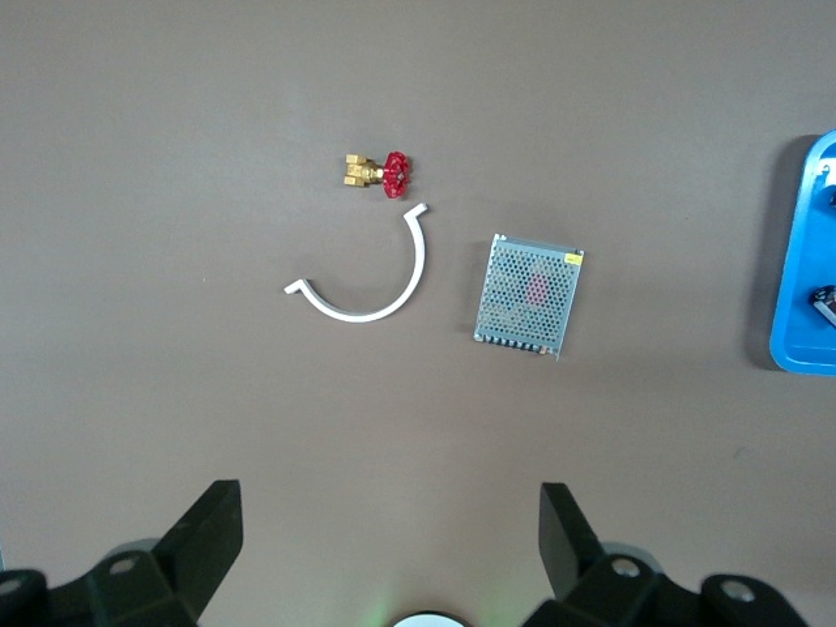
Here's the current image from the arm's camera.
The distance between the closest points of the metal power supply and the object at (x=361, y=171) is 14 centimeters.
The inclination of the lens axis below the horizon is 78 deg.
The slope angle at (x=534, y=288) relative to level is 4 deg.
